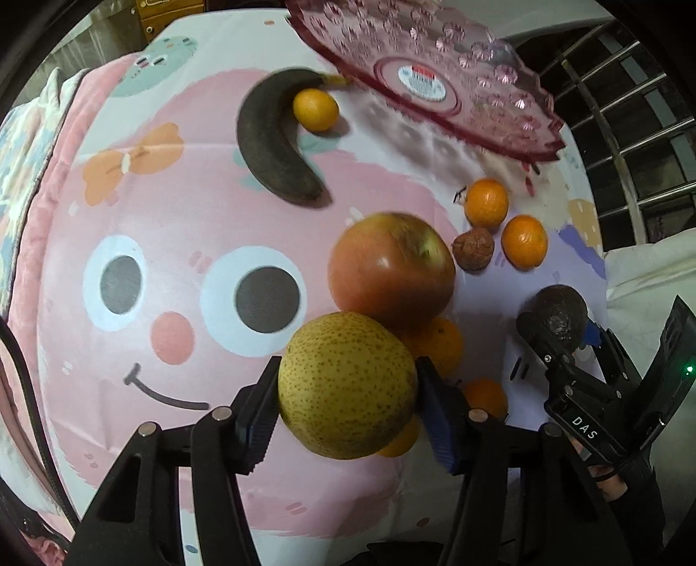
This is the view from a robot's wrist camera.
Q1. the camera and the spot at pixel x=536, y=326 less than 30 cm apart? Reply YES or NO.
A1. YES

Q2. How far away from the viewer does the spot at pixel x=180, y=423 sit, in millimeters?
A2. 140

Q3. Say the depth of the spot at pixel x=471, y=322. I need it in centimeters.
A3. 19.0

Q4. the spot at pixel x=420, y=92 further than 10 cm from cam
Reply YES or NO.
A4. YES

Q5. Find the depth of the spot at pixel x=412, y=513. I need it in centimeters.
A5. 16.8

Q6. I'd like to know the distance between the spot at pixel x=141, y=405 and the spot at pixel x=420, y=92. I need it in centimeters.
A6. 35.5

